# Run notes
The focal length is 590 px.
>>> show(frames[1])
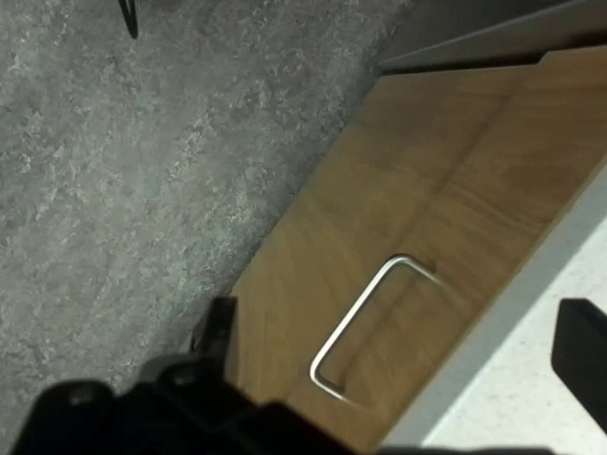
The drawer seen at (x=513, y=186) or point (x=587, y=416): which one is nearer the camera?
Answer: point (x=587, y=416)
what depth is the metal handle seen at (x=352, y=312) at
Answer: 39.0 centimetres
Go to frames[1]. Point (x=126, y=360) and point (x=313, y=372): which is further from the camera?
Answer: point (x=126, y=360)
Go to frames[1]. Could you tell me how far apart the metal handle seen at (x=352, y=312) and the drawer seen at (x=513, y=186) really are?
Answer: 12.8 centimetres
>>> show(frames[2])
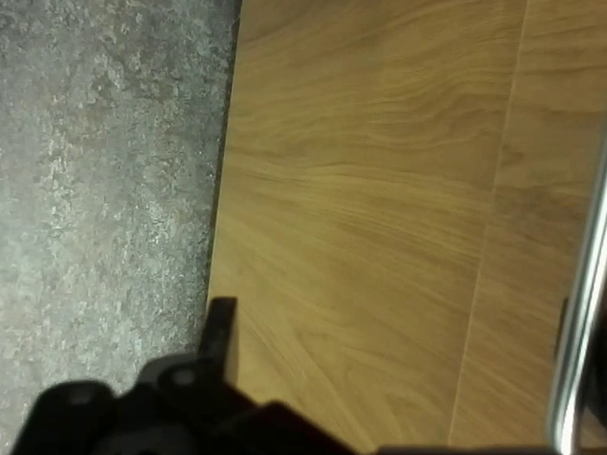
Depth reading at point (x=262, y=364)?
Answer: 59.4 centimetres
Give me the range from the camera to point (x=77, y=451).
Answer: 9.2 centimetres
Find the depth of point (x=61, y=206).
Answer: 80.7 centimetres
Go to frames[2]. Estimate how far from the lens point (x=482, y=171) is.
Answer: 29.6 centimetres
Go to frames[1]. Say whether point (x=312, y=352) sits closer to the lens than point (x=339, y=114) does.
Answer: yes
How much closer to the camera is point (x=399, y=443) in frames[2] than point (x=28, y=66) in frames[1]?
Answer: 69.0 centimetres
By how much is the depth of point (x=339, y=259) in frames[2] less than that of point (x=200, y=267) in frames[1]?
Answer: 71.0 centimetres
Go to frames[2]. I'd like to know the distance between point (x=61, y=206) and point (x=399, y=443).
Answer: 62.9 centimetres
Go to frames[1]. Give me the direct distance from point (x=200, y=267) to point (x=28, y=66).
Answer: 47.8 centimetres
